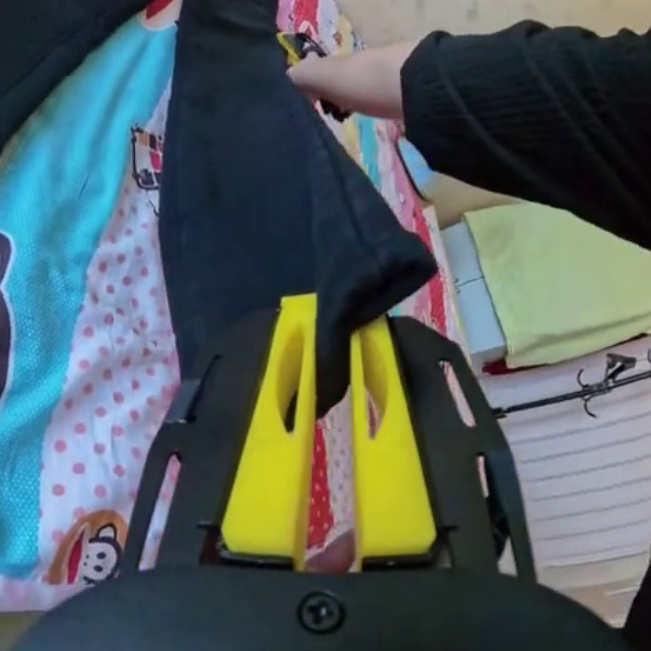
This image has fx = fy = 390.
Query: The spot at (x=556, y=437) is how far from the camera? Tell me briefly.
Result: The spot at (x=556, y=437) appears at a camera distance of 220 centimetres.
Query: What's the depth of the spot at (x=363, y=28) in this frame? Tell me briefly.
Result: The distance from the camera to the spot at (x=363, y=28) is 131 centimetres.
Query: Could you work out the distance between the spot at (x=479, y=261) and the spot at (x=556, y=437)? Tell me briefly.
Result: The Euclidean distance from the spot at (x=479, y=261) to the spot at (x=556, y=437) measures 125 centimetres.
Query: In the actual world, the spot at (x=105, y=424) is how far from the spot at (x=363, y=28)? Tell me briefly.
Result: The straight-line distance between the spot at (x=105, y=424) and the spot at (x=363, y=28) is 168 centimetres.
